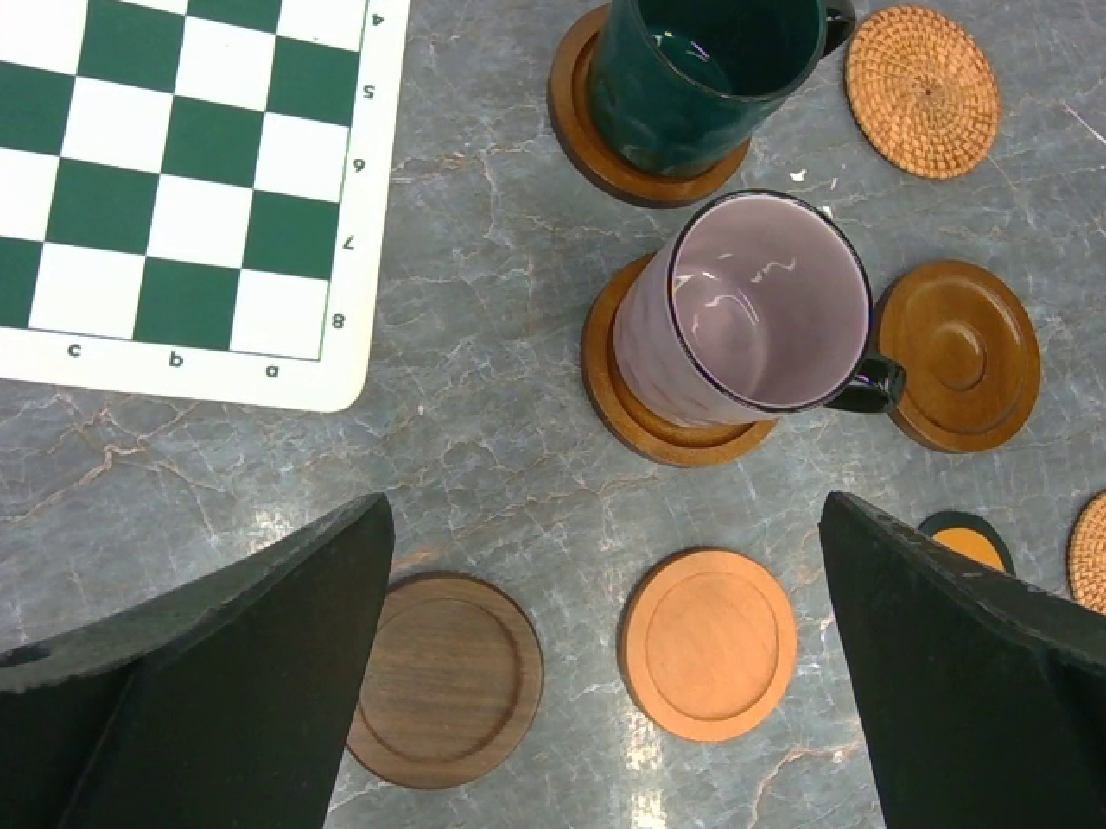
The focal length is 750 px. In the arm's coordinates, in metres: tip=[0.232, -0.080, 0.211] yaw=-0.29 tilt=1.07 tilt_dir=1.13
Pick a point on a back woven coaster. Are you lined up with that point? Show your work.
Back woven coaster: pixel (921, 76)
Spot straight below the gripper: (487, 530)
Offset right in the image ~ 0.246 m
Offset up in the image ~ 0.266 m
Image right, in the arm's axes = (cos(yaw), sin(yaw)) = (cos(-0.29), sin(-0.29)) = (0.958, -0.286)
Image up, in the arm's axes = (-sin(yaw), cos(yaw)) = (0.286, 0.958)
Move = offset right * image right + offset up * image up = 0.246 * (0.958, -0.286) + 0.266 * (0.286, 0.958) = (0.312, 0.184) m
Target = tip + move = (0.232, -0.080) + (0.312, 0.184) = (0.544, 0.104) m
Length of the move = sqrt(0.312**2 + 0.184**2) = 0.362 m
Lined up (within 0.02 m)? 0.362 >= 0.02, so no
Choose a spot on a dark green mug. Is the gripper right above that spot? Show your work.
Dark green mug: pixel (666, 73)
Spot straight below the gripper: (487, 530)
Offset right in the image ~ 0.055 m
Offset up in the image ~ 0.178 m
Image right, in the arm's axes = (cos(yaw), sin(yaw)) = (cos(-0.29), sin(-0.29)) = (0.958, -0.286)
Image up, in the arm's axes = (-sin(yaw), cos(yaw)) = (0.286, 0.958)
Move = offset right * image right + offset up * image up = 0.055 * (0.958, -0.286) + 0.178 * (0.286, 0.958) = (0.104, 0.155) m
Target = tip + move = (0.232, -0.080) + (0.104, 0.155) = (0.336, 0.075) m
Length of the move = sqrt(0.104**2 + 0.155**2) = 0.187 m
Lined up (within 0.02 m)? 0.187 >= 0.02, so no
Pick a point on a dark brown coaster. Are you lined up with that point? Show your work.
Dark brown coaster: pixel (650, 190)
Spot straight below the gripper: (487, 530)
Offset right in the image ~ 0.075 m
Offset up in the image ~ 0.168 m
Image right, in the arm's axes = (cos(yaw), sin(yaw)) = (cos(-0.29), sin(-0.29)) = (0.958, -0.286)
Image up, in the arm's axes = (-sin(yaw), cos(yaw)) = (0.286, 0.958)
Move = offset right * image right + offset up * image up = 0.075 * (0.958, -0.286) + 0.168 * (0.286, 0.958) = (0.120, 0.139) m
Target = tip + move = (0.232, -0.080) + (0.120, 0.139) = (0.352, 0.059) m
Length of the move = sqrt(0.120**2 + 0.139**2) = 0.184 m
Lined up (within 0.02 m)? 0.184 >= 0.02, so no
